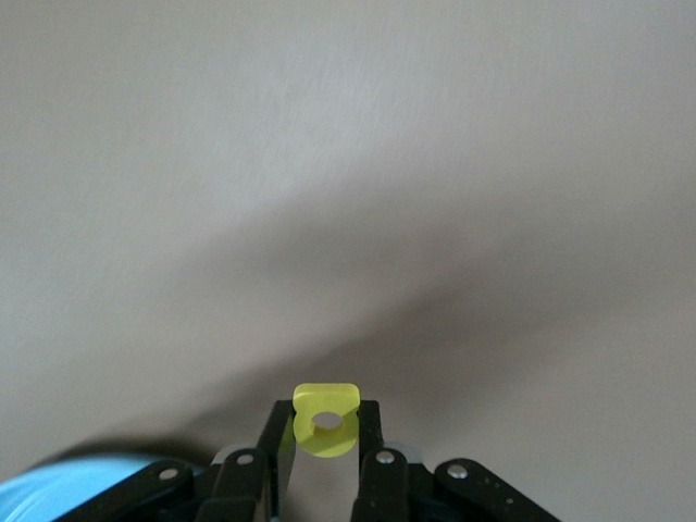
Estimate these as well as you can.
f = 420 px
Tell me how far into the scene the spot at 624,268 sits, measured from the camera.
20.4 cm
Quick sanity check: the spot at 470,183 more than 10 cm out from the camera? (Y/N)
Y
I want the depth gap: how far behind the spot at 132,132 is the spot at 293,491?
3.8 cm
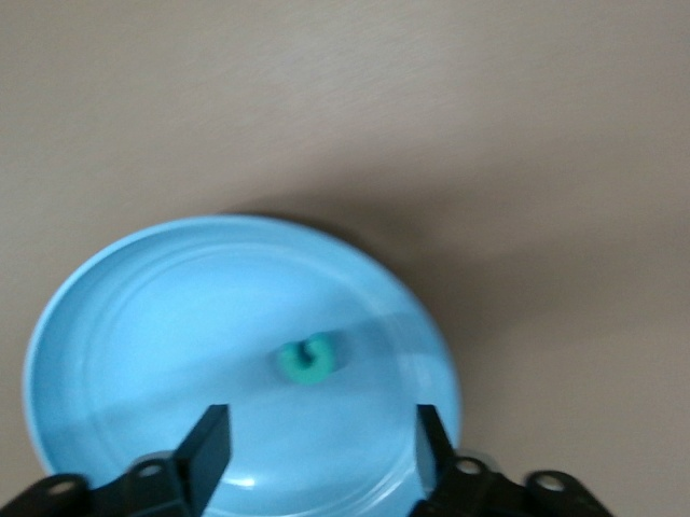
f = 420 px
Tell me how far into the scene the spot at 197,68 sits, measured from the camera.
16.8 cm
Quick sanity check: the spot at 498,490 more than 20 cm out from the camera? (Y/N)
N
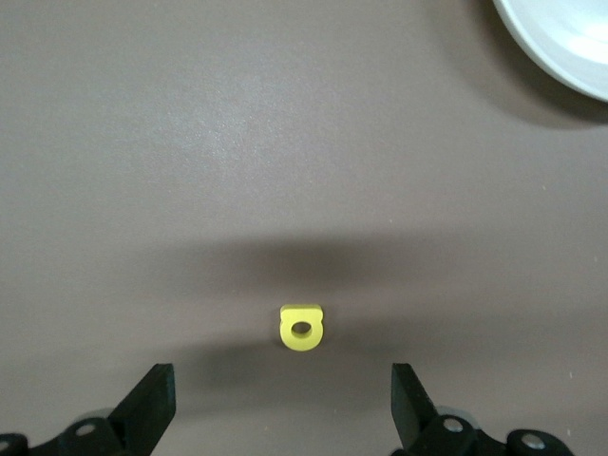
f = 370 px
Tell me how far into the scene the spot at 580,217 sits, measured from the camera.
22.0 cm
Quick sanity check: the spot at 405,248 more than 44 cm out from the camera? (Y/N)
N
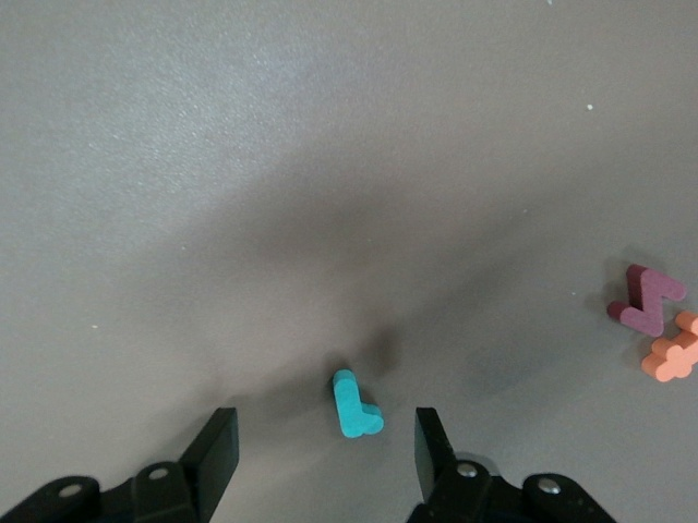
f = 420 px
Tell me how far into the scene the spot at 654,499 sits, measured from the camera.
19.8 cm
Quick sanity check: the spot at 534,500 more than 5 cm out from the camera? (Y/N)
Y
